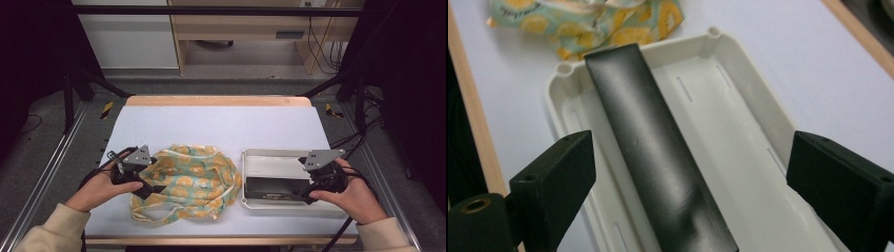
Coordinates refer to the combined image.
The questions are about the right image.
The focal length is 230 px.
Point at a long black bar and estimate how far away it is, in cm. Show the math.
Position in the image: (658, 147)
Endpoints: (627, 170), (685, 142)
Size in the image = sqrt((685 - 627)^2 + (170 - 142)^2) = 64 px
Actual size: about 4.7 cm
Depth = focal length * actual size / size in the image = 230 * 4.7 / 64 = 16.9 cm
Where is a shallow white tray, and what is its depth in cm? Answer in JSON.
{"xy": [742, 100], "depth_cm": 26.5}
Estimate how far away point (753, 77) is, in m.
0.247
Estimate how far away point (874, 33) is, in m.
1.340
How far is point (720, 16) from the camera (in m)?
0.317
